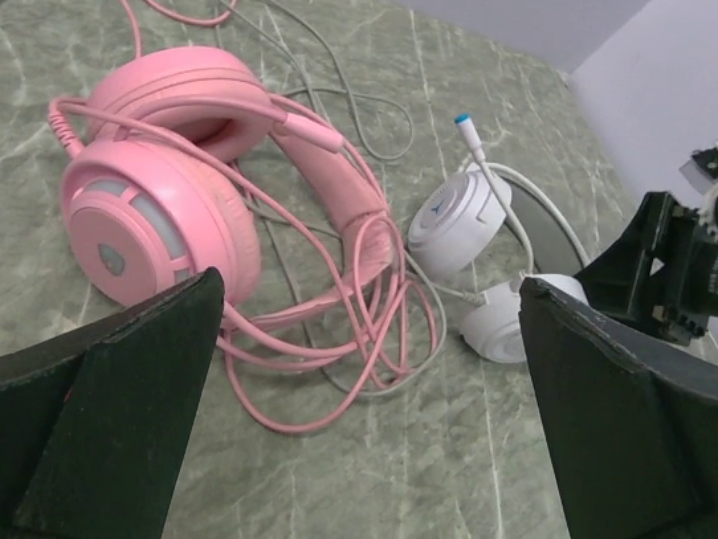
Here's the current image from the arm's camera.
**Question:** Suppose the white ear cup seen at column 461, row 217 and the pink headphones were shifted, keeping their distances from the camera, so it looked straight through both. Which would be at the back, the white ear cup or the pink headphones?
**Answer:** the white ear cup

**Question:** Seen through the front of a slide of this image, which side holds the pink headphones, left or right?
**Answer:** left

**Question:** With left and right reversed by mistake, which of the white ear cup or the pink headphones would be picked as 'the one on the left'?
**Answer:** the white ear cup

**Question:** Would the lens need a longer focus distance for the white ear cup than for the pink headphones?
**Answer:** yes

